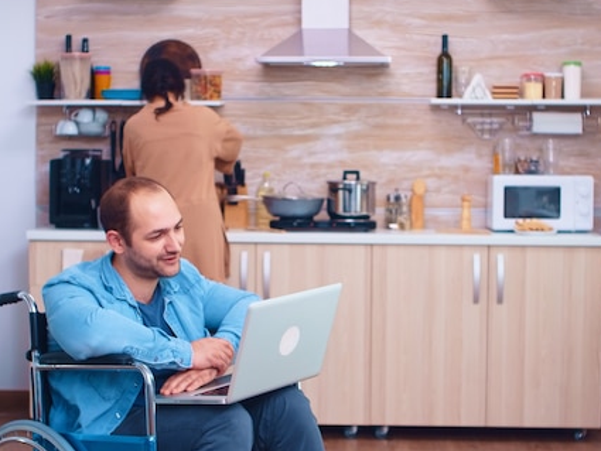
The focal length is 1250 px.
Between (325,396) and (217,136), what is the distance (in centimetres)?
120

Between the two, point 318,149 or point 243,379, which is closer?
point 243,379

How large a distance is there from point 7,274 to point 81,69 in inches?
39.1

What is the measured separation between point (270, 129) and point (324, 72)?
1.13 ft

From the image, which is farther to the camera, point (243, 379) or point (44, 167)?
point (44, 167)

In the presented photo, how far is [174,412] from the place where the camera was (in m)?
2.76

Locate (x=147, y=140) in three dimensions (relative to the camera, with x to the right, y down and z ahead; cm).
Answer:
(-57, -32, 465)

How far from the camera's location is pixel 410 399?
5118 mm

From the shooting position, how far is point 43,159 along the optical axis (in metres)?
5.60

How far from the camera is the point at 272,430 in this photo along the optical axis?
285 cm

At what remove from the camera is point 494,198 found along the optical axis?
5.25 m

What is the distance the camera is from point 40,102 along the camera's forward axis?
539 centimetres

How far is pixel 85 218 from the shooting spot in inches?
205

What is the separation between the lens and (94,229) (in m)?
5.19

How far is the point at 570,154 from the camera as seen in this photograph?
5499 mm

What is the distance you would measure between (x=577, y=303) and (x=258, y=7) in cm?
188

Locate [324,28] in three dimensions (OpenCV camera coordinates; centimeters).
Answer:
(10, -85, 539)

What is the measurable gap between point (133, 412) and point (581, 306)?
272 centimetres

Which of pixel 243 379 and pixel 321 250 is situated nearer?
pixel 243 379

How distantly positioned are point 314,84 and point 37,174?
1.31 metres

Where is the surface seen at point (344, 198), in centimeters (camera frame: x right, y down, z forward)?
(18, -11, 523)
